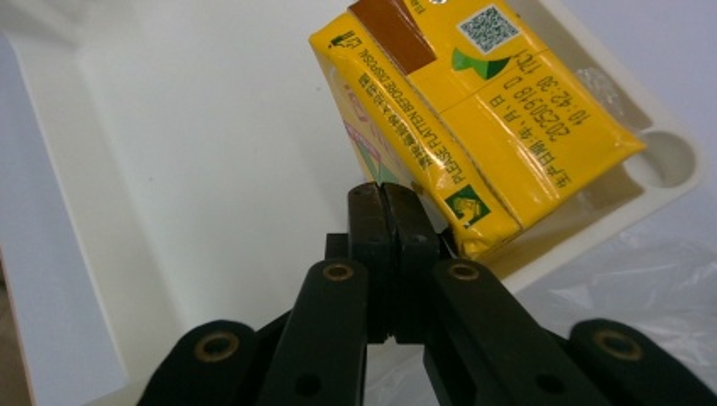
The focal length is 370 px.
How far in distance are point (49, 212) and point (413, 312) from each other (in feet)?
0.787

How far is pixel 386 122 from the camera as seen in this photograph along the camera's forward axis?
0.078 meters

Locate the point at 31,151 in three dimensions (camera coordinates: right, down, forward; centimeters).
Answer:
(-20.5, -3.2, 23.0)

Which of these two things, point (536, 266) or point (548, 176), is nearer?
point (548, 176)

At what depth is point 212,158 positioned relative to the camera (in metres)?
0.204

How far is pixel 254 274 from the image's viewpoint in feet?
0.606

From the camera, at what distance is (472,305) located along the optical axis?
61 millimetres

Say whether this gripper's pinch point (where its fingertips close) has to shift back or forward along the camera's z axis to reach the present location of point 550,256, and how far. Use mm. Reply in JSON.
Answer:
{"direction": "back", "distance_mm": 20}

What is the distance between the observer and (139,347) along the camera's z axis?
0.543ft

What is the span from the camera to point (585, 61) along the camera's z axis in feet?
0.338

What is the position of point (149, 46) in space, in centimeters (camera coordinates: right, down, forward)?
(-13.1, -9.8, 23.0)

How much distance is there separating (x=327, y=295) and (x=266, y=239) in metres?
0.131

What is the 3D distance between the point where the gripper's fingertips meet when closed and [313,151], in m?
0.094

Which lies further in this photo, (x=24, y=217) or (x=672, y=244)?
(x=24, y=217)

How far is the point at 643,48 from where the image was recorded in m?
0.180

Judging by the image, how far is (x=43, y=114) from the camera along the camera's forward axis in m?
0.198

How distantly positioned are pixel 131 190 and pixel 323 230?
0.382 ft

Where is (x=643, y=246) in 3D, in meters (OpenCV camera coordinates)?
(0.123, 0.019, 0.157)

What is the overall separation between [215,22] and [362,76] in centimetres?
19.0

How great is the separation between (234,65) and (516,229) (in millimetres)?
199

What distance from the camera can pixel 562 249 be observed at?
3.63 inches

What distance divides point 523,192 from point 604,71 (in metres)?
0.058

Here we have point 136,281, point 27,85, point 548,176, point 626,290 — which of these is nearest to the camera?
point 548,176

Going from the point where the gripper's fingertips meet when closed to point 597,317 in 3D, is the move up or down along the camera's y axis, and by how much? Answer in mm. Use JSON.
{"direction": "down", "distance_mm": 41}

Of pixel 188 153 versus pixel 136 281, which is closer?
pixel 136 281

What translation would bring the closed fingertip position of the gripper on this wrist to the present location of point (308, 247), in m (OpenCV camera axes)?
(-0.033, 0.016, 0.070)

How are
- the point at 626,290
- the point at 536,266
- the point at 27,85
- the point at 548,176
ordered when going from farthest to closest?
the point at 27,85 → the point at 626,290 → the point at 536,266 → the point at 548,176
